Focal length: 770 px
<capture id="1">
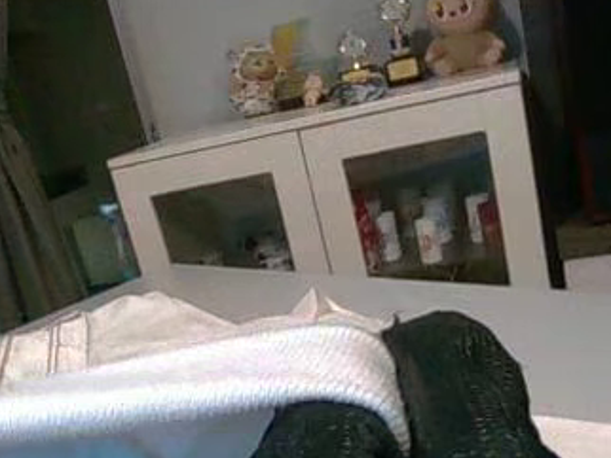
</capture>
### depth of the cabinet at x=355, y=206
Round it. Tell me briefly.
Close to 5 feet.

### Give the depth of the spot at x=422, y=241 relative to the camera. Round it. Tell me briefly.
About 5 feet.

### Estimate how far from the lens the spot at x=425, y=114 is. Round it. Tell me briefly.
Approximately 4 feet.

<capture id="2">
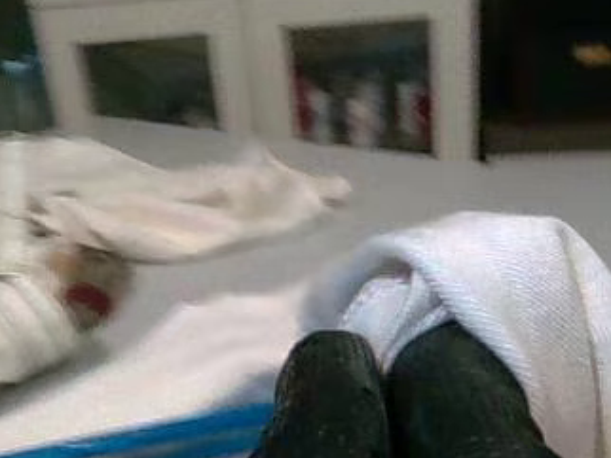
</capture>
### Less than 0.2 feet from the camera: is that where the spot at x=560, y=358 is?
no

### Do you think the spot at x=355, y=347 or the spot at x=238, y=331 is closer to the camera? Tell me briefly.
The spot at x=355, y=347.

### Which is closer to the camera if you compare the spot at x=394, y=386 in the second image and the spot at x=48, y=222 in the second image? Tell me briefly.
Should be the spot at x=394, y=386 in the second image.

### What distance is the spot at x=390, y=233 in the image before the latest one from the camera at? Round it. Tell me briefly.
Around 5 feet.

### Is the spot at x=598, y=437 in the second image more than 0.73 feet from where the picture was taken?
no

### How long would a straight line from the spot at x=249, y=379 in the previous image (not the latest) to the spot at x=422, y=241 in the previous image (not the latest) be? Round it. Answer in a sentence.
I get 4 feet.

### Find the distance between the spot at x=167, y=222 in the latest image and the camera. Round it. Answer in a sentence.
I'd estimate 2 feet.

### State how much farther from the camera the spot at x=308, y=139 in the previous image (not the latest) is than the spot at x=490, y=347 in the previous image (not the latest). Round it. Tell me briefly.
Something like 4 feet.

